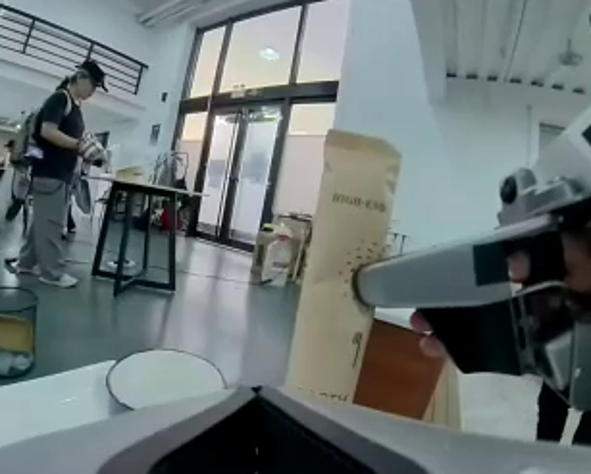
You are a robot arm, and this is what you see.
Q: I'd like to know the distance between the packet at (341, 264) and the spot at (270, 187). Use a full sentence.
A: A straight line from the packet at (341, 264) to the spot at (270, 187) would be 438 centimeters long.
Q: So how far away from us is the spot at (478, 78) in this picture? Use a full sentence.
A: Seen from the camera, the spot at (478, 78) lies at a depth of 284 centimeters.
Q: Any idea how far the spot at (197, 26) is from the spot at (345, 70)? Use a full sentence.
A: The segment joining the spot at (197, 26) and the spot at (345, 70) has a length of 387 centimeters.
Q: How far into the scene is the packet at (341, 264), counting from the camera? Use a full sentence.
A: The packet at (341, 264) sits 16 centimeters from the camera.
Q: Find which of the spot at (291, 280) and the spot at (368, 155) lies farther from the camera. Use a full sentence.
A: Checking the spot at (291, 280) against the spot at (368, 155), the farther from the camera turns out to be the spot at (291, 280).
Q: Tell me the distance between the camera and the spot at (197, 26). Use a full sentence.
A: The distance from the camera to the spot at (197, 26) is 519 centimeters.
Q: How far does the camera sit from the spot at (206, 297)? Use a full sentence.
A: The scene depth at the spot at (206, 297) is 211 centimeters.
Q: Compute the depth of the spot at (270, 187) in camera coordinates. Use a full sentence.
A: In this image, the depth of the spot at (270, 187) is roughly 445 centimeters.
